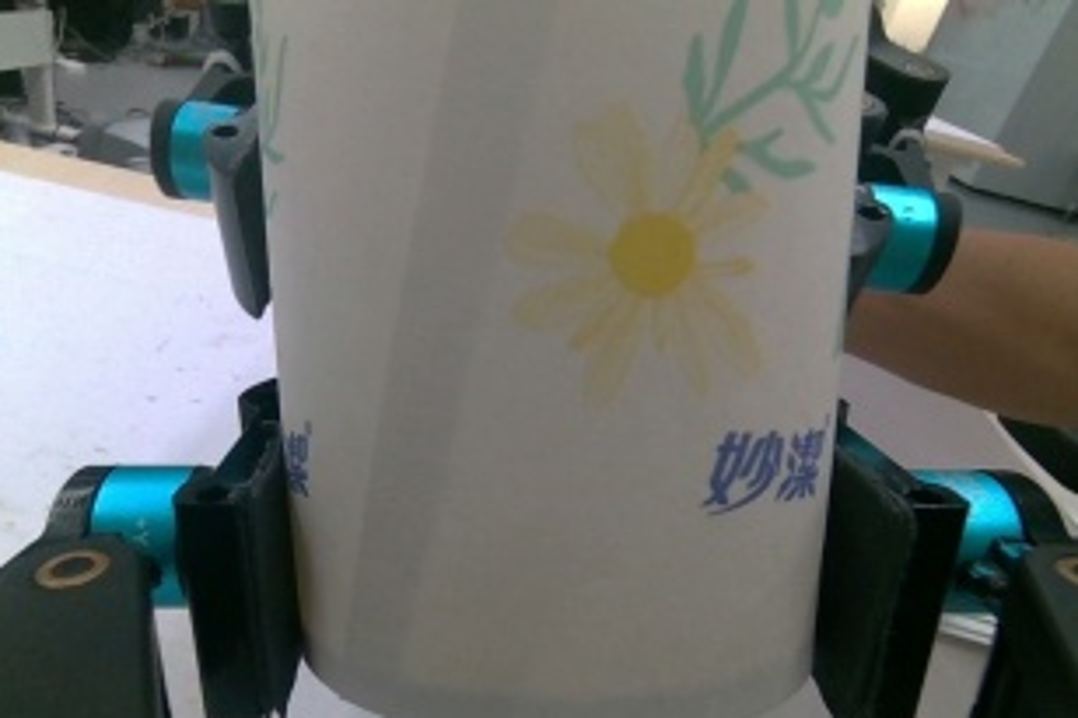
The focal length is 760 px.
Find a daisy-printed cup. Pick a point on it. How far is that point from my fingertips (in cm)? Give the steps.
Where the fingertips would meet: pixel (530, 470), depth ~ 11.4 cm
Daisy-printed cup: pixel (561, 166), depth ~ 5.1 cm
Ahead = object depth - fingertip depth = 5.1 - 11.4 = -6.3 cm
Right of the fingertips ~ -0.3 cm
Down from the fingertips ~ -2.5 cm
Distance = sqrt(ahead**2 + right**2 + down**2) = sqrt((-6.3)**2 + (-0.3)**2 + (-2.5)**2) = 6.8 cm
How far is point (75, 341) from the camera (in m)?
0.36
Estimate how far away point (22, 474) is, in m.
0.28
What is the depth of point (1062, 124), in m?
4.52
